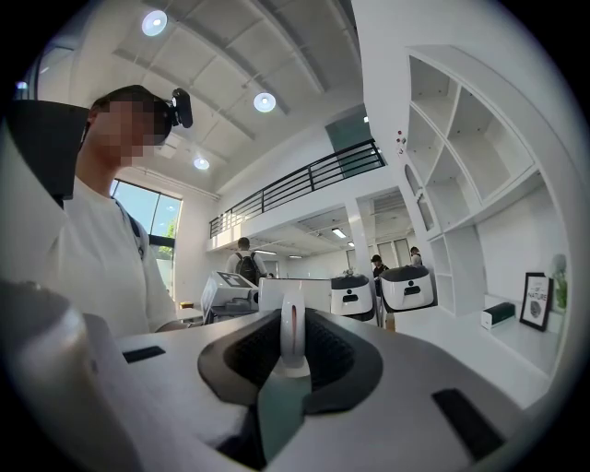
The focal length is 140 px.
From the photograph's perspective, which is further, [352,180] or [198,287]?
[198,287]

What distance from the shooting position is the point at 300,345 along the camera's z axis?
0.296 feet

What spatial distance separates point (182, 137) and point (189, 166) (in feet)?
4.336

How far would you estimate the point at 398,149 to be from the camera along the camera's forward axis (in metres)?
0.947

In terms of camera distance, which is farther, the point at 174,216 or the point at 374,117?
the point at 174,216

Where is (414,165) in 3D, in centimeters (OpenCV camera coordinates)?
(81.3, -50.3, 72.5)

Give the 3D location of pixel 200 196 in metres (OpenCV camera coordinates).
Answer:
(-4.165, -1.813, 5.253)

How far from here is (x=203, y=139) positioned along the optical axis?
3546 mm

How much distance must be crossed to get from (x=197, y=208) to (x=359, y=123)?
6.458 m

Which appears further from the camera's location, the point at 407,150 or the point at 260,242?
the point at 260,242

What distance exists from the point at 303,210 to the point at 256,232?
4.842ft

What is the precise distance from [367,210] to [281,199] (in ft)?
7.041

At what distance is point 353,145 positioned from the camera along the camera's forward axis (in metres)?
2.812

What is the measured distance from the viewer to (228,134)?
3.644 m

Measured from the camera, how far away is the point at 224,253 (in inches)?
228.51

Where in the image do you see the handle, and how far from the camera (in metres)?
[292,336], 0.090 metres

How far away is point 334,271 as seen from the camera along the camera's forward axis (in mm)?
6247

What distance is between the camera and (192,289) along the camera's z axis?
14.118 ft
